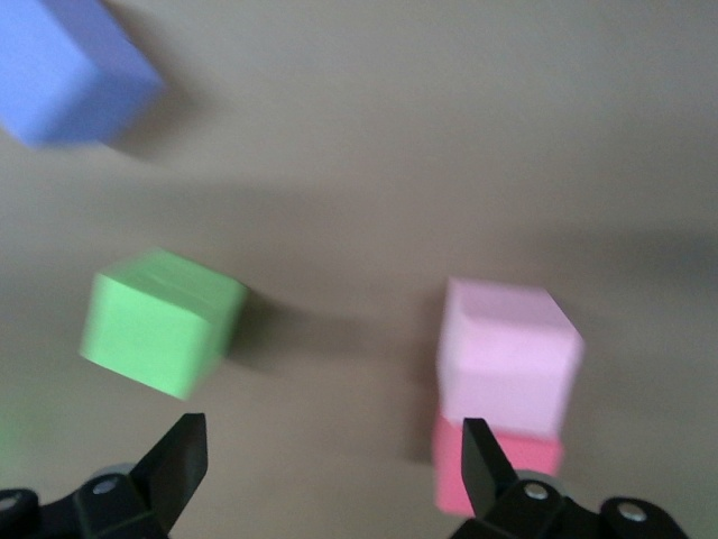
The scene depth at point [267, 90] is 24.9 centimeters.
Out of point [154, 489] and the red block near [451, 472], closest to the camera is point [154, 489].
Between point [257, 466] and point [238, 118], the one lying at greater depth is point [257, 466].
In the depth comparison of point [388, 505] and point [420, 245], the closer one is point [420, 245].
The distance from the camera to point [424, 112] is 24.3 centimeters.
The Euclidean distance from the red block near [451, 472] to point [388, 505] measures 11.9 centimeters.
As the crow flies, point [424, 112] to point [154, 489] is 21.5 centimeters.
